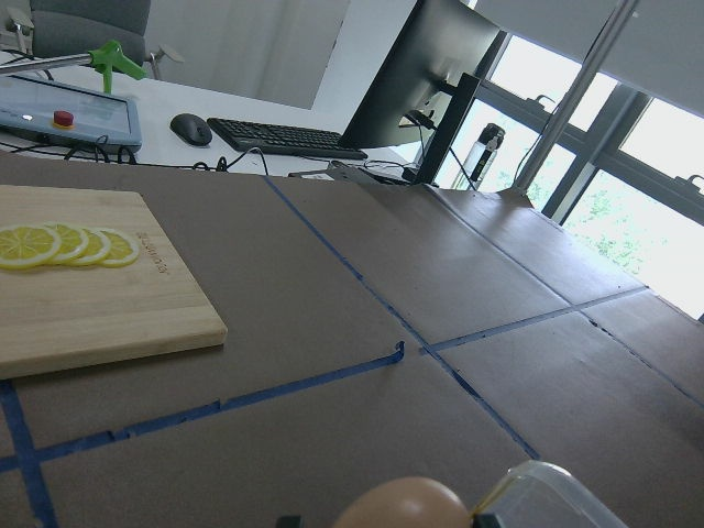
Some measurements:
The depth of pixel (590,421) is 53.4 centimetres.
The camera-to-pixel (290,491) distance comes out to 33.1 centimetres.
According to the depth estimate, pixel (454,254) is 77.9 centimetres from the camera.
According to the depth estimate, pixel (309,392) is 41.4 centimetres from the camera.
